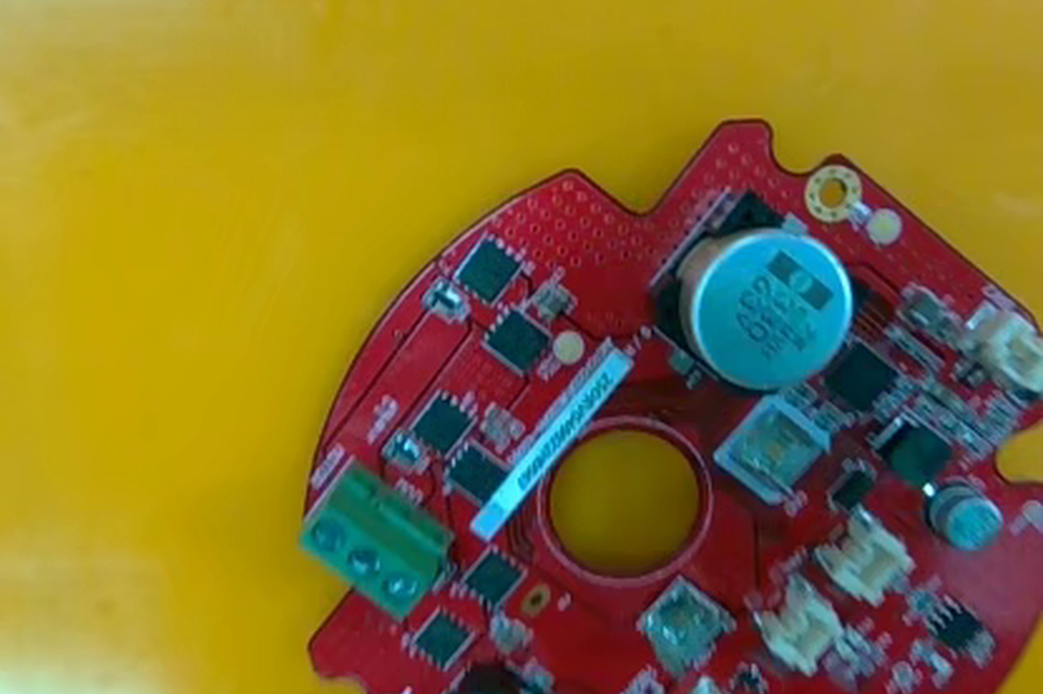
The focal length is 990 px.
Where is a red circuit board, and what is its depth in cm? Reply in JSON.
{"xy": [589, 647], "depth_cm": 12.8}
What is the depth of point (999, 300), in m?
0.113
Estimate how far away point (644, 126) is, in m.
0.112
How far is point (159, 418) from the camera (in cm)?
12.2
